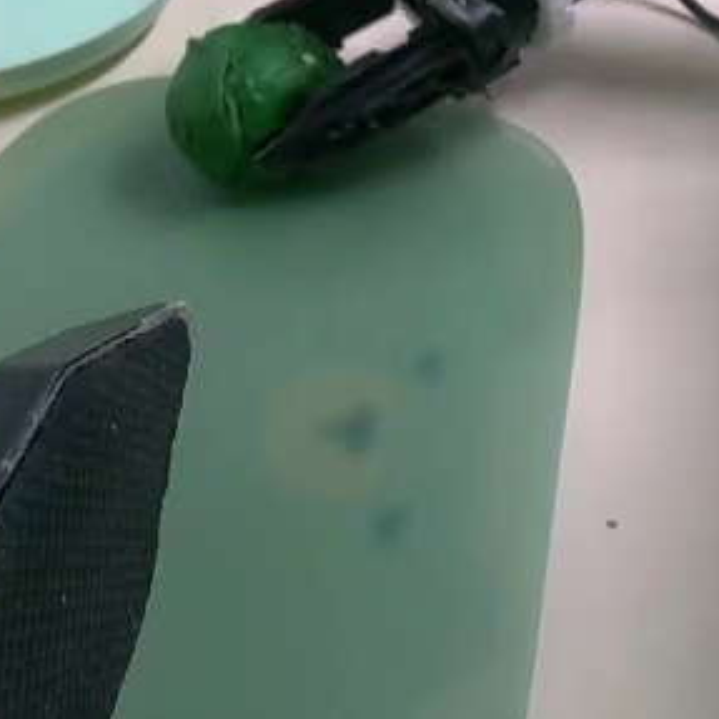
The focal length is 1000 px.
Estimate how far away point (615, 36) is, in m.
0.419
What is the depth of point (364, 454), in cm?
26.4
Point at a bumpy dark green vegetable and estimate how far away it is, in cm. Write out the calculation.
Pixel: (249, 73)
Opposite edges: (197, 167), (282, 25)
Apparent size = sqrt((282 - 197)**2 + (167 - 25)**2) = 165 px
Real size ~ 5.5 cm
Depth = focal length * real size / apparent size = 1000 * 5.5 / 165 = 33.3 cm
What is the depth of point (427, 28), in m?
0.329
